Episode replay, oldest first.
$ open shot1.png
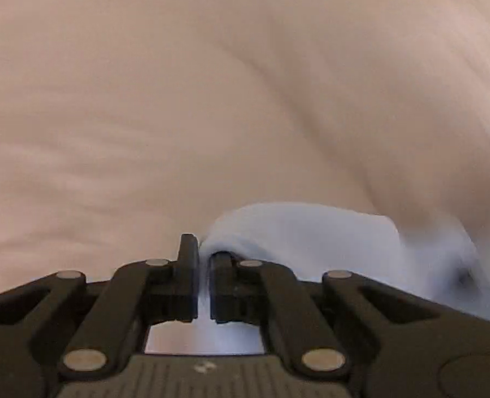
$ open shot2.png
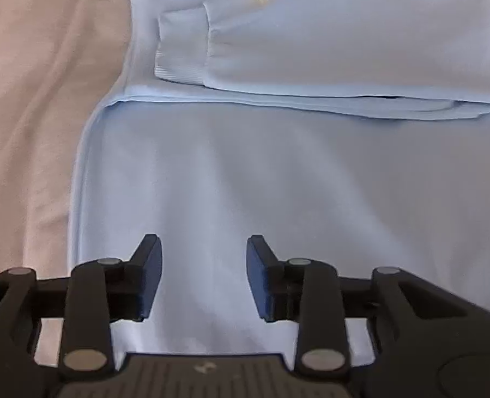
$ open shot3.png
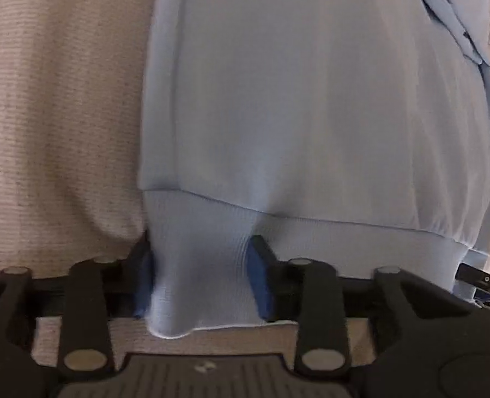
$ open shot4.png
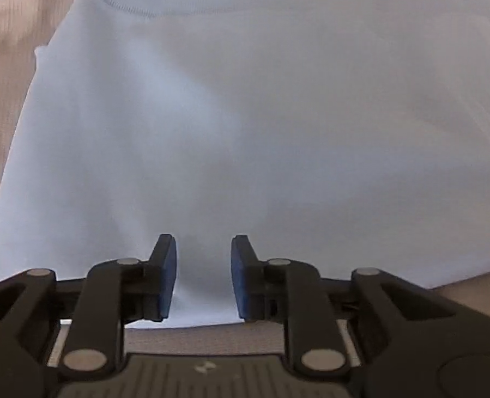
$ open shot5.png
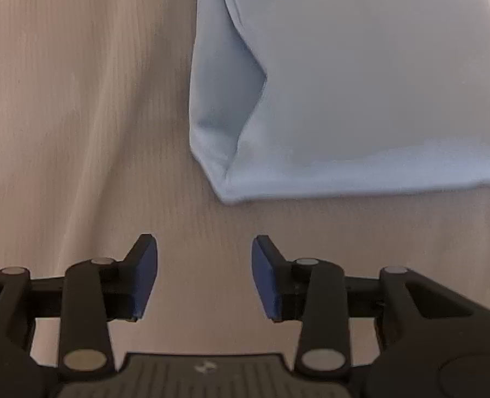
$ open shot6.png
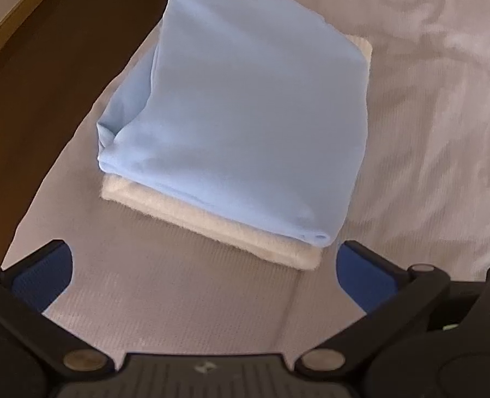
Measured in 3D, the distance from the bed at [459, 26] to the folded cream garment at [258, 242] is 0.469 m.
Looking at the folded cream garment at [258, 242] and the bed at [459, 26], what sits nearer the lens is the folded cream garment.
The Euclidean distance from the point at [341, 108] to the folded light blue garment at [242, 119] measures 0.107 m.
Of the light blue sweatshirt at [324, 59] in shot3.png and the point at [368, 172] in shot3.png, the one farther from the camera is the point at [368, 172] in shot3.png.
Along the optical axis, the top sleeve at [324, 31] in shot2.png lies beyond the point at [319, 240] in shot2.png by 0.059 m.
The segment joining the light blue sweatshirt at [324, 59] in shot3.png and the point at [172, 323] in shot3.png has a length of 0.136 m.
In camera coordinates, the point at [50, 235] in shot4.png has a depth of 0.173 m.
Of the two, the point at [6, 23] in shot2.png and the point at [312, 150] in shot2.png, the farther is the point at [6, 23] in shot2.png.
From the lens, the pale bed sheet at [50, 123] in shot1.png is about 0.502 m away.
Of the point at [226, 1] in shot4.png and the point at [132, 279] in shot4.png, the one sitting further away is the point at [226, 1] in shot4.png.
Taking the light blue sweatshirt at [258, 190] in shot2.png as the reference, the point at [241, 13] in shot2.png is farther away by 0.054 m.
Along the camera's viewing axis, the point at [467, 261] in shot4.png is 0.197 m out.
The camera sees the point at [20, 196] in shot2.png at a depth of 0.326 m.
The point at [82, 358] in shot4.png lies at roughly 0.062 m from the camera.
